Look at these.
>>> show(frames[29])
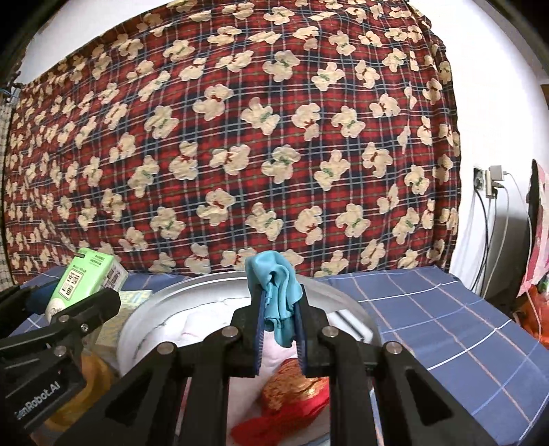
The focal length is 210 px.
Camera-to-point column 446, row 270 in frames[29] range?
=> 45.0 cm
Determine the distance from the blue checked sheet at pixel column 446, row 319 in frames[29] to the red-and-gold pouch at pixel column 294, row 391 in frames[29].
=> 29.6 cm
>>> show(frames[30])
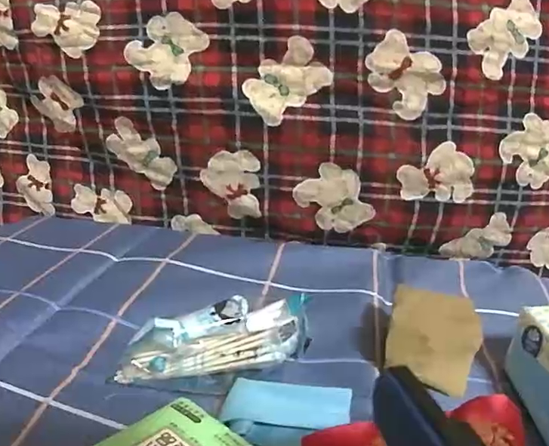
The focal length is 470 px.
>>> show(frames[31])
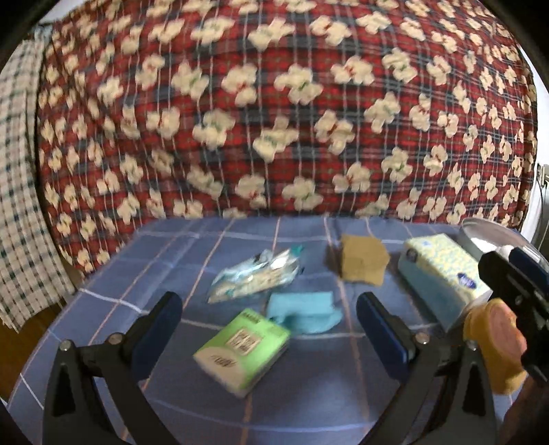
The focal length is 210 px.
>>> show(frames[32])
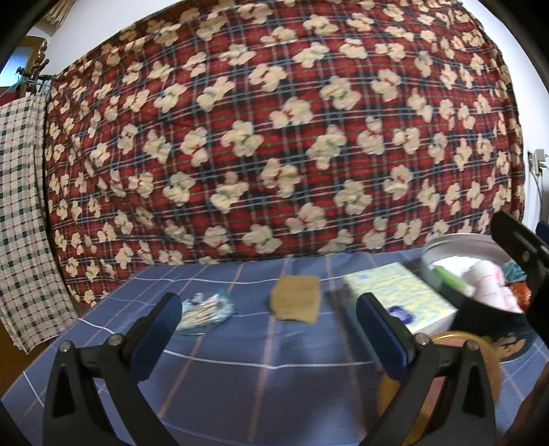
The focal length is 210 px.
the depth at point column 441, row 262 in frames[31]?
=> 18.2 cm
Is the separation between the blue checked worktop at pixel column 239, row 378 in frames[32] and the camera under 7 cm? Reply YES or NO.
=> NO
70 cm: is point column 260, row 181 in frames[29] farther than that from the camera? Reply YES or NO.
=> NO
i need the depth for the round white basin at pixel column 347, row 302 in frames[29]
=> 23.4 cm
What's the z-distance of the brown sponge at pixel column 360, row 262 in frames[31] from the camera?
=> 22.7 cm
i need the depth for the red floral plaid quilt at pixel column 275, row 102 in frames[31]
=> 29.7 cm
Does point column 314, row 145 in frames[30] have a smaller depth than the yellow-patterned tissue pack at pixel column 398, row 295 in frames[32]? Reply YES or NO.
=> NO
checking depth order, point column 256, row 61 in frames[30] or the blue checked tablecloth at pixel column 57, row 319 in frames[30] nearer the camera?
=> The blue checked tablecloth at pixel column 57, row 319 in frames[30]
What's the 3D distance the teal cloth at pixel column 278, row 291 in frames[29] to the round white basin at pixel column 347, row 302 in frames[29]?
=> 16.1 cm
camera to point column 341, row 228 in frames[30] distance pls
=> 44.4 cm
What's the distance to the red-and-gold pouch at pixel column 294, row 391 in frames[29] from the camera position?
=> 13.4 cm
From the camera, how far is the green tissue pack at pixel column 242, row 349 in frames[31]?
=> 14.3 cm
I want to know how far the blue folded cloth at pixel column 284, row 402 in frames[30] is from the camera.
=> 22.0 cm
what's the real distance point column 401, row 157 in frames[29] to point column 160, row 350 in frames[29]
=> 50.4 cm
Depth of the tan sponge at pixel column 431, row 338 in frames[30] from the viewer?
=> 25.1 cm
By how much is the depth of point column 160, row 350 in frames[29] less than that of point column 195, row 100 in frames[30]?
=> 33.5 cm
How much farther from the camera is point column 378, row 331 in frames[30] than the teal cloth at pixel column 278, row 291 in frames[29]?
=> 20.7 cm
